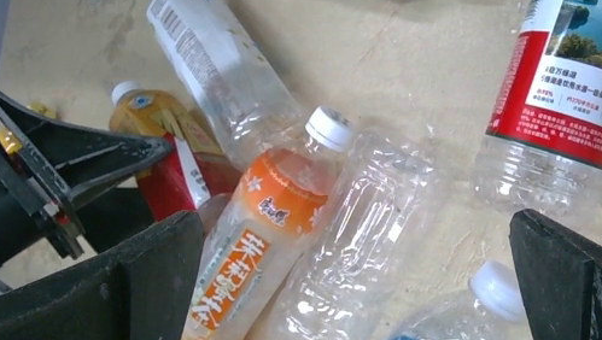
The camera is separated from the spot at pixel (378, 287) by 0.298 m.
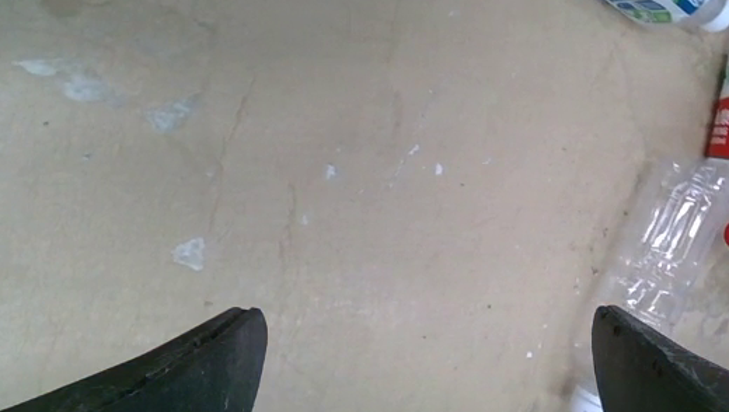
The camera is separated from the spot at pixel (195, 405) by 0.112 m.
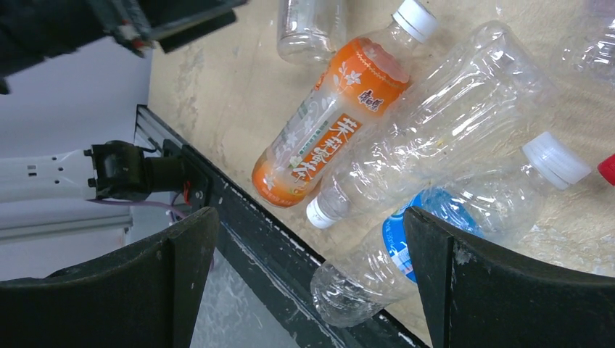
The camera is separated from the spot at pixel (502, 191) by 0.188 m.
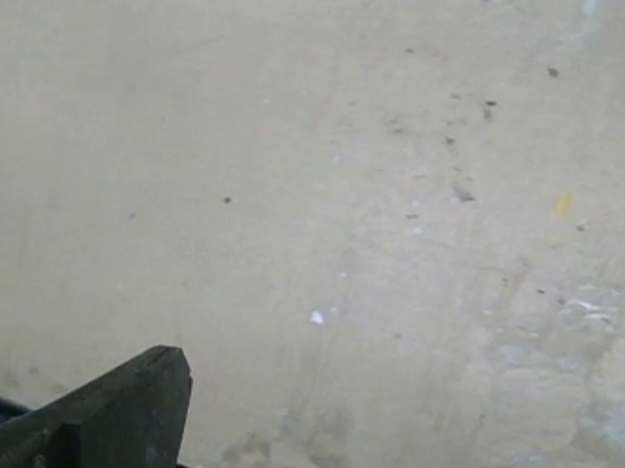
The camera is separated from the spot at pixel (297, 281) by 0.321 m.
